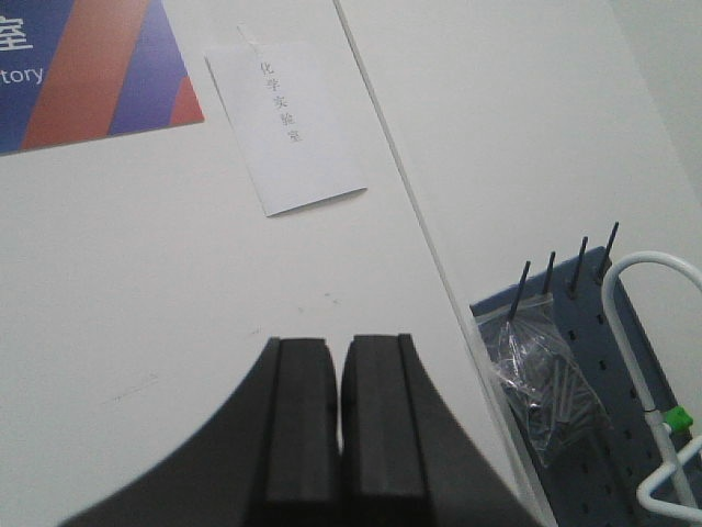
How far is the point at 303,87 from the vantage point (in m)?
1.001

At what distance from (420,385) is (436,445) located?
16 mm

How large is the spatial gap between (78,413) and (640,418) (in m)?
1.043

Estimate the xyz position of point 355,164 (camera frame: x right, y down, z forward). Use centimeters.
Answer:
(3.4, -13.8, 101.0)

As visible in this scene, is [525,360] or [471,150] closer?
[525,360]

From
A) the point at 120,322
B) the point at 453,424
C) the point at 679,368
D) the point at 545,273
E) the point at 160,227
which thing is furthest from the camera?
the point at 679,368

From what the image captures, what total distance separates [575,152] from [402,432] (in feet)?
4.346

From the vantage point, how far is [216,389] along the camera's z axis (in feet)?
2.609

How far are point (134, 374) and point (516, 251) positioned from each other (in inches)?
29.89

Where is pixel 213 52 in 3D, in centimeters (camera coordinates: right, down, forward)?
(-21.4, -31.9, 93.5)

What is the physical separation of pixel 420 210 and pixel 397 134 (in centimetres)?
15.7

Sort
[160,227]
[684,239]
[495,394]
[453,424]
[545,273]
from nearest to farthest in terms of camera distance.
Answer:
[453,424] → [160,227] → [495,394] → [545,273] → [684,239]

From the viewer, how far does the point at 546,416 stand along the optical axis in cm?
94.0

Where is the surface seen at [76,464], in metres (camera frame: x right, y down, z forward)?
(-0.331, 0.287, 0.691)

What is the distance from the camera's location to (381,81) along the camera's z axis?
1.076 meters

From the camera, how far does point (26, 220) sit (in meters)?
0.742

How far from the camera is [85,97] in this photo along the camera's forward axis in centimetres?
81.9

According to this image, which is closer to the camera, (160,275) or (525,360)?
(160,275)

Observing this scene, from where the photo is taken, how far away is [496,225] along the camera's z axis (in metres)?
1.111

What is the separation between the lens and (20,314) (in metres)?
0.709

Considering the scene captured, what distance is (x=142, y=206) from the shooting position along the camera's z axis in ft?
2.684

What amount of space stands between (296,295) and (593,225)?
74.0 centimetres

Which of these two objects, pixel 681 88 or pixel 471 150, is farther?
pixel 681 88
